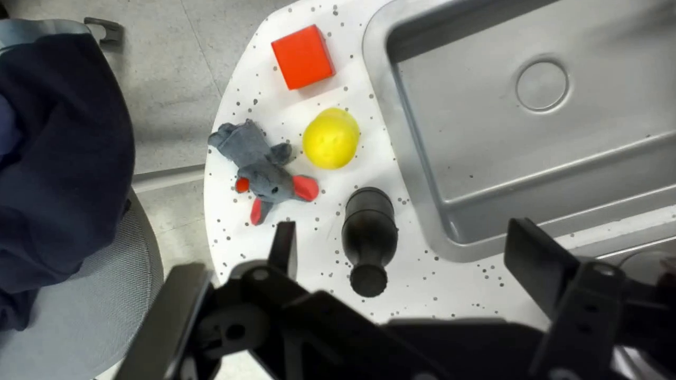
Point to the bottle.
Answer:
[370,232]

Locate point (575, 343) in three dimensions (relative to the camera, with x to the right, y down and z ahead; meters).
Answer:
(0.046, 0.029, 0.075)

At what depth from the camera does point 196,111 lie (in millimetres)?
857

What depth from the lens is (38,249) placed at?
1.202ft

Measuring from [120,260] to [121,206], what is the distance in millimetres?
90

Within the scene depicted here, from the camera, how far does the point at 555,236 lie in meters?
0.268

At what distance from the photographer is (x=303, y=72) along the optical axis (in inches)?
9.20

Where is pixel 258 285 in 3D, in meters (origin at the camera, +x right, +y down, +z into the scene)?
(-0.021, 0.026, 0.105)

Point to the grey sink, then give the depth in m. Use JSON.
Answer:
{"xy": [435, 238], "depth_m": 0.278}

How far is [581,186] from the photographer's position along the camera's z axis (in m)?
0.307

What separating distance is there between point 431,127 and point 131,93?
2.542ft

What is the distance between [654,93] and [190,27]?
2.618 feet

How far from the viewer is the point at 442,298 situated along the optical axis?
292 millimetres

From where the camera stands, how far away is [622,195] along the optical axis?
26.9cm

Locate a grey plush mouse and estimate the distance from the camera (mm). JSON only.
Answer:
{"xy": [263, 174], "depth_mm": 245}

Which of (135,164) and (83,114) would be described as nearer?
(83,114)

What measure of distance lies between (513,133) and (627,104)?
8.7 cm

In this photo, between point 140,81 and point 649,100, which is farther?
point 140,81

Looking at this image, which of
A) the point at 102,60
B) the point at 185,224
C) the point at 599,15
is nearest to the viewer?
the point at 599,15

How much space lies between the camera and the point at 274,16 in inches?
9.99

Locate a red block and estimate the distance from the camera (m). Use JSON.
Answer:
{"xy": [302, 57], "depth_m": 0.231}
